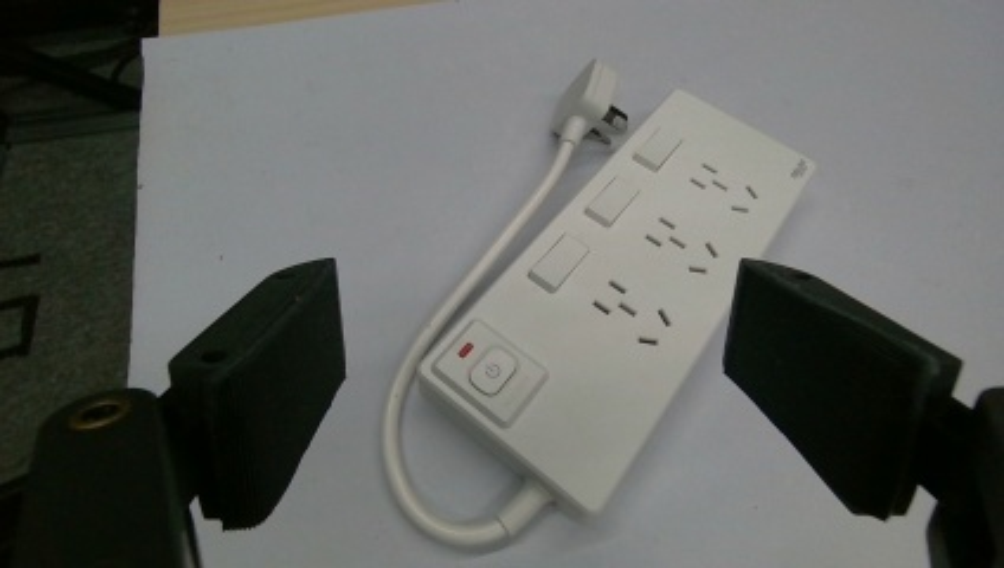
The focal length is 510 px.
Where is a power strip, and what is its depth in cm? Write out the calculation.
Pixel: (640, 294)
Opposite edges: (540, 236), (706, 342)
Apparent span = sqrt((706 - 540)^2 + (342 - 236)^2) = 197 px
Physical span: about 8.3 cm
Depth = focal length * physical span / apparent span = 510 * 8.3 / 197 = 21.5 cm
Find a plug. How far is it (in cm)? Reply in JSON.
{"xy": [593, 100], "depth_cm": 26.4}
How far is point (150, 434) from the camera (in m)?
0.06
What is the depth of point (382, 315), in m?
0.24
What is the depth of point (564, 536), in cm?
19.7
